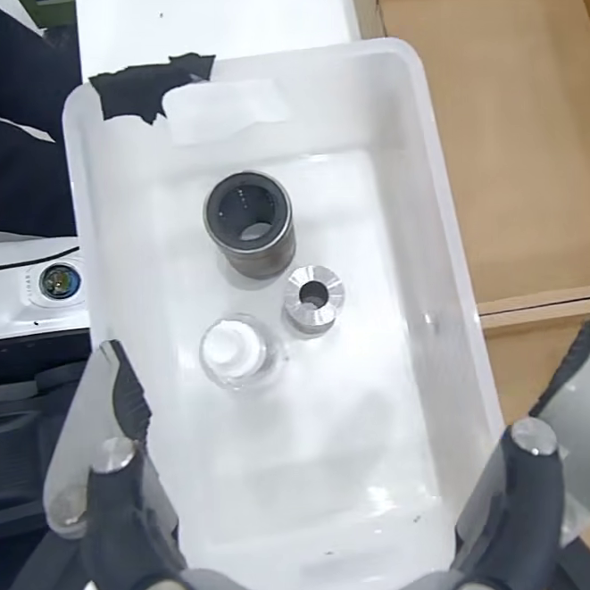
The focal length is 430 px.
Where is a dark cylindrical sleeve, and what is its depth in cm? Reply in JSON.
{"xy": [249, 223], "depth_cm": 28.9}
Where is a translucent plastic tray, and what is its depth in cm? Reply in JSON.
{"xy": [362, 209], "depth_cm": 32.6}
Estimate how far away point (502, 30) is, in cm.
34.7
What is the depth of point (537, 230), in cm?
32.7
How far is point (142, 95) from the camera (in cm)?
23.7
